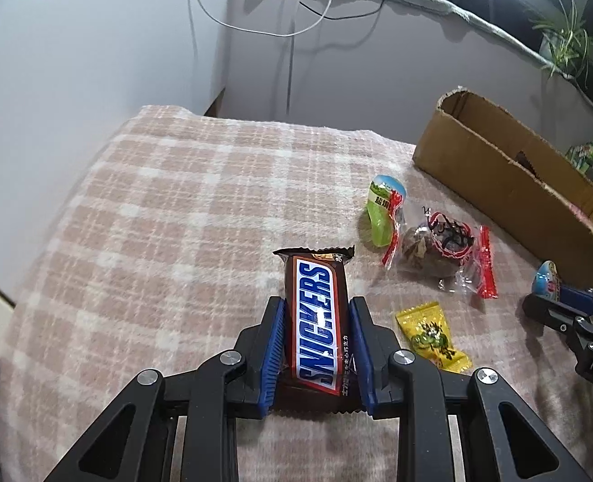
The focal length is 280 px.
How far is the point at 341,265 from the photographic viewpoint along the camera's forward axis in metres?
0.123

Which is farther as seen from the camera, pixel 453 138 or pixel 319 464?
pixel 453 138

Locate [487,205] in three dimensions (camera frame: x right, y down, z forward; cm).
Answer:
(16.7, -3.0, 20.2)

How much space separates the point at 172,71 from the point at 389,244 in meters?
0.354

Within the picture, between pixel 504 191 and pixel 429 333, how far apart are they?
0.468ft

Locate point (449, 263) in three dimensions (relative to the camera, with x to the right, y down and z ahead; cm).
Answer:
(8.8, 1.4, 14.5)

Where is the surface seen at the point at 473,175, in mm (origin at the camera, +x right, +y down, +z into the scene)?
(148, -55, 194)

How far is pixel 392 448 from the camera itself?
0.097 metres

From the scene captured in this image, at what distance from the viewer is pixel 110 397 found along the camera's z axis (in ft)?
0.308

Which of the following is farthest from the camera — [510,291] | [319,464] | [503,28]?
[503,28]

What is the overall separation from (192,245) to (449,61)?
67.5 centimetres

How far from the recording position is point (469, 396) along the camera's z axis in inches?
2.38

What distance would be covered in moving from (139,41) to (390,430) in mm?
376

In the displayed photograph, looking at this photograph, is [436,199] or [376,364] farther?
[436,199]

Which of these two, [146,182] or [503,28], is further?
[503,28]

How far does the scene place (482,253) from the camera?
155mm

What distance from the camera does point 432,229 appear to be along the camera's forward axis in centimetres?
14.8

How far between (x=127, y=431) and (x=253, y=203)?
15.0 cm

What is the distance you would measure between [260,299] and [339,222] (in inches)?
2.94

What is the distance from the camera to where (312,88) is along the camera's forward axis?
23.00 inches

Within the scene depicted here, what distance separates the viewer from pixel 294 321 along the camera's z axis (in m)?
0.107

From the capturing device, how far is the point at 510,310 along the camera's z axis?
0.151m

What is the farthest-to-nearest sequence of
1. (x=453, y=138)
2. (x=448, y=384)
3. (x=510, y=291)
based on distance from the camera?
(x=453, y=138) > (x=510, y=291) > (x=448, y=384)
